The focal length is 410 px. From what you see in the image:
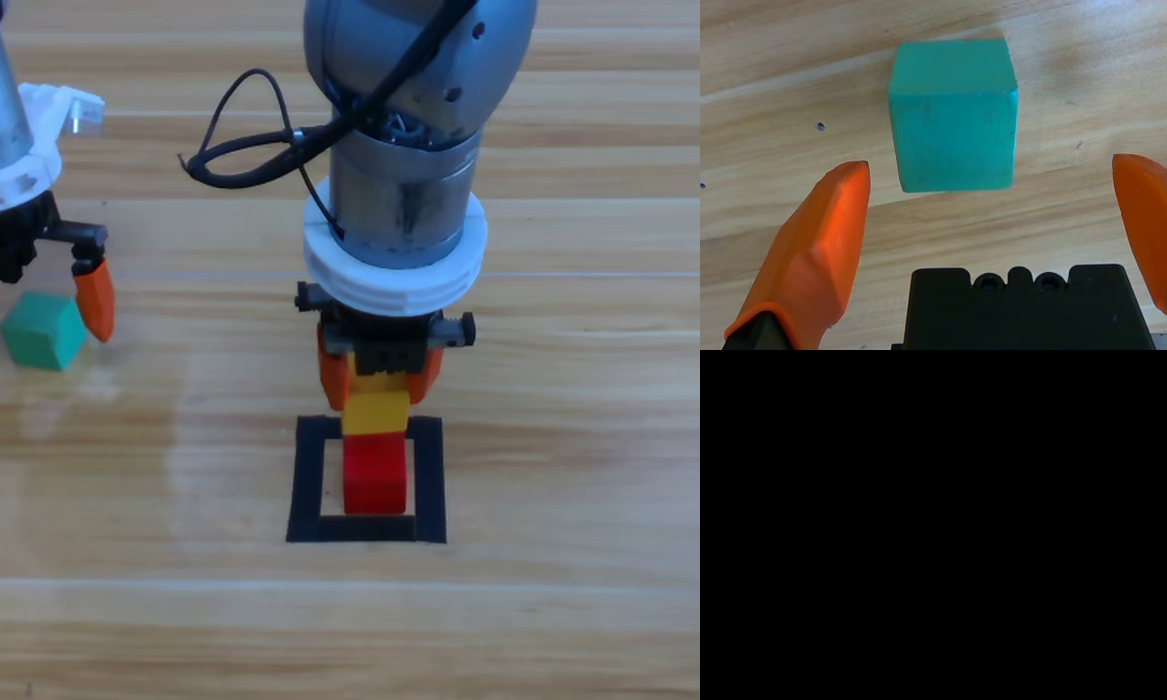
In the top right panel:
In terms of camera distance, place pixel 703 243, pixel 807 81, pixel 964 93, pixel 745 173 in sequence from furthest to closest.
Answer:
pixel 703 243 → pixel 745 173 → pixel 807 81 → pixel 964 93

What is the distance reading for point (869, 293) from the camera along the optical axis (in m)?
0.264

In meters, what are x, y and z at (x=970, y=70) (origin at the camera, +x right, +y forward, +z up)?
(0.012, 0.132, 0.034)

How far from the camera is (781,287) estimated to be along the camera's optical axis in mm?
88

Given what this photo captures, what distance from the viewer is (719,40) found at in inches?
6.14

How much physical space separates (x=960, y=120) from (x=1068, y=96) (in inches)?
2.51

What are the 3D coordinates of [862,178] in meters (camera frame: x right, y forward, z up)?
(-0.023, 0.136, -0.001)

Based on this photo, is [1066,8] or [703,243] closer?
[1066,8]

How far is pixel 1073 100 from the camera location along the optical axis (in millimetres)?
167

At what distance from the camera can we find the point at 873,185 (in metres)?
0.203

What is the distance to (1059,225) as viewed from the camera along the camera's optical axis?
0.719ft

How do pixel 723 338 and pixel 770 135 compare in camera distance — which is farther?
pixel 723 338

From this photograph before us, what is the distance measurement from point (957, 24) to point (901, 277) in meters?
0.159

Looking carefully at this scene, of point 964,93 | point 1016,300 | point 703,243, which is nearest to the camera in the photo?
point 1016,300

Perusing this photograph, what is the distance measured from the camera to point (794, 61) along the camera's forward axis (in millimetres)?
160

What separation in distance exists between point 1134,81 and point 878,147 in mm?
114

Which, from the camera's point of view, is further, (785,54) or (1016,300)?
(785,54)

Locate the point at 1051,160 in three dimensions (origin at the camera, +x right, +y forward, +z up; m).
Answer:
(0.056, 0.189, 0.007)

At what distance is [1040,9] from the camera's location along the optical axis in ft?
0.469

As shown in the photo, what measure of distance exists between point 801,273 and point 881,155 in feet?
0.325

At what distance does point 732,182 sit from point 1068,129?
0.160m

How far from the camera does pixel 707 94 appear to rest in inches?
6.77
